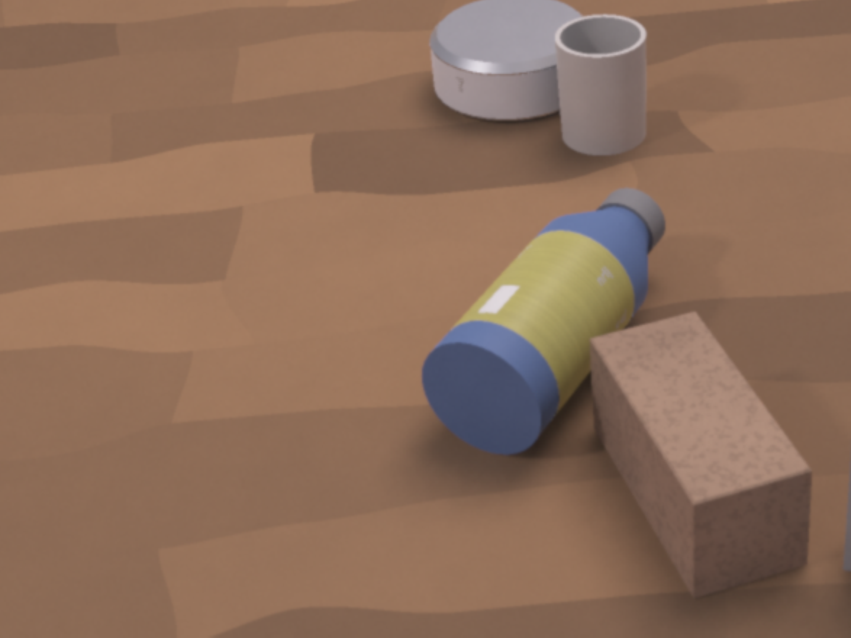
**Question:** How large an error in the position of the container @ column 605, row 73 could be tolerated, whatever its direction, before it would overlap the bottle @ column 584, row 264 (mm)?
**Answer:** 90 millimetres

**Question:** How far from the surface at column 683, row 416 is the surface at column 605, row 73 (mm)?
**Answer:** 258 millimetres

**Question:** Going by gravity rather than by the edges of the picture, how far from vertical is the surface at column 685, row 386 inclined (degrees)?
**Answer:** 90°

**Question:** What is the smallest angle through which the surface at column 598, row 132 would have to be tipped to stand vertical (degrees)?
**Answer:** 2°

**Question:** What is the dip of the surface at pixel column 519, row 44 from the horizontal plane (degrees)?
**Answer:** 0°

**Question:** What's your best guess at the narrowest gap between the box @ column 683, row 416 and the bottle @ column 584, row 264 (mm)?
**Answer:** 7 millimetres

